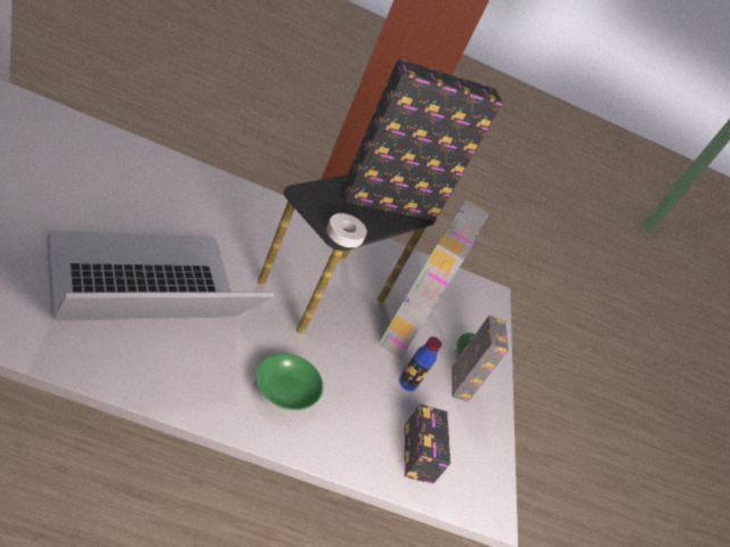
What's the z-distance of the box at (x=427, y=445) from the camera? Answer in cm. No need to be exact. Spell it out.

one hundred nineteen centimetres

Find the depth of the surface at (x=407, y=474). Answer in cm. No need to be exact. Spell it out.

one hundred twenty-one centimetres

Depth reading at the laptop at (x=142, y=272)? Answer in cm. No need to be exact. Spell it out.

one hundred thirty-two centimetres

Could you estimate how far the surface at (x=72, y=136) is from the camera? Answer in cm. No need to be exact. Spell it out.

one hundred fifty-five centimetres

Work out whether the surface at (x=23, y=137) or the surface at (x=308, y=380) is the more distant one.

the surface at (x=23, y=137)

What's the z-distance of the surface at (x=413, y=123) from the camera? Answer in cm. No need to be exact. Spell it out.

one hundred twenty centimetres

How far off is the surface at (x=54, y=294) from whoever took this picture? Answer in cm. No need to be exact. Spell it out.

one hundred twenty-one centimetres

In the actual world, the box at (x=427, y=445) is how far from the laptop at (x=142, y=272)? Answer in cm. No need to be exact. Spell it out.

sixty-four centimetres

